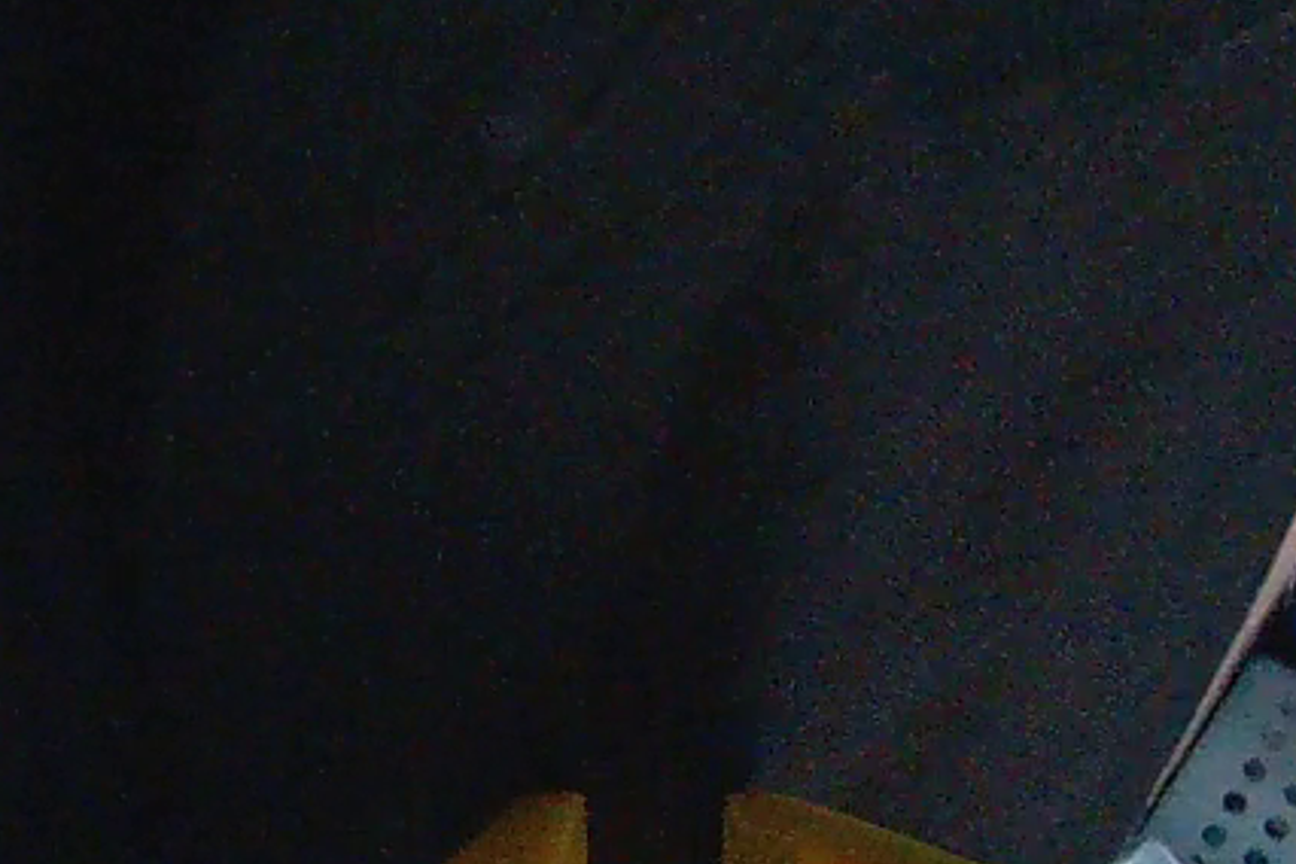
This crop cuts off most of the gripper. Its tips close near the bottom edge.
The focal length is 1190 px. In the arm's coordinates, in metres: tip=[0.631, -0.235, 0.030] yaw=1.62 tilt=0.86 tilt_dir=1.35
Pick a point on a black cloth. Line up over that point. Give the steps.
Black cloth: at (424, 257)
Spot straight below the gripper: (626, 829)
Gap right in the image ≈ -0.007 m
Gap up in the image ≈ 0.054 m
Image right, in the arm's axes = (cos(yaw), sin(yaw)) = (cos(1.62), sin(1.62)) = (-0.049, 0.999)
Image up, in the arm's axes = (-sin(yaw), cos(yaw)) = (-0.999, -0.049)
Move = gap right × image right + gap up × image up = -0.007 × (-0.049, 0.999) + 0.054 × (-0.999, -0.049) = (-0.054, -0.010) m
Target = tip + move = (0.631, -0.235) + (-0.054, -0.010) = (0.577, -0.245) m
Length of the move = √((-0.054)² + (-0.010)²) = 0.055 m
Lined up before the move (within 0.02 m)? 0.055 ≥ 0.02, so no
